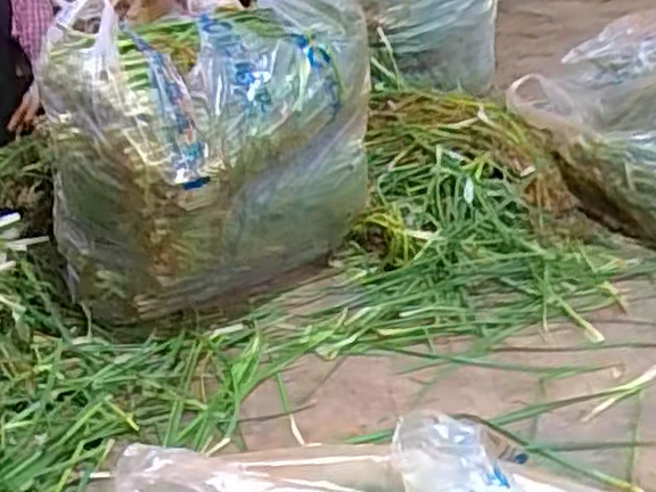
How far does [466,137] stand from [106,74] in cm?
84.9

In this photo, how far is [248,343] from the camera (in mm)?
1297

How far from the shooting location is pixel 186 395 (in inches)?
46.50

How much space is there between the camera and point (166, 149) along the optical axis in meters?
1.09

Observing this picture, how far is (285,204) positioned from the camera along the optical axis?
127.8 centimetres

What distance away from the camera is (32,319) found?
1294mm

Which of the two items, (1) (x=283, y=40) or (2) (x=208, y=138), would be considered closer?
(2) (x=208, y=138)

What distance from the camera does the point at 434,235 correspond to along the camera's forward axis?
149.2cm

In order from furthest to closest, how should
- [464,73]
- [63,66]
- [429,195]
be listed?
[464,73]
[429,195]
[63,66]

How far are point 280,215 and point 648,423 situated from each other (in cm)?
61.1

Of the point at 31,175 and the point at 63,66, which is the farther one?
the point at 31,175

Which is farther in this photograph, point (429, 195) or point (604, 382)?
point (429, 195)

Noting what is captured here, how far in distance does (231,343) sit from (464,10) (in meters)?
1.17

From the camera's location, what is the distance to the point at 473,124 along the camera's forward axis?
169.7 cm

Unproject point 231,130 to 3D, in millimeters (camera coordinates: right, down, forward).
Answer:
(-144, -173, 1154)

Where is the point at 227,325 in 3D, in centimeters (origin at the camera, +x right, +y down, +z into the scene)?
(-17.5, 13.6, 133.8)

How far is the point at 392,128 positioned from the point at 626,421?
85.6cm

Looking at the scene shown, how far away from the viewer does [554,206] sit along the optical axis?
1619 mm

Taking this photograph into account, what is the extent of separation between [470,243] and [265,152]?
0.49 meters

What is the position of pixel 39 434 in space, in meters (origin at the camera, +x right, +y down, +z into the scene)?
(-0.428, 0.280, 1.123)

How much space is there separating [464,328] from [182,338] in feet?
1.54

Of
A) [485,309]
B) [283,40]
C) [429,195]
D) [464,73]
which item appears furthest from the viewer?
[464,73]

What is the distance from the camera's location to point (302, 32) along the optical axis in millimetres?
1272
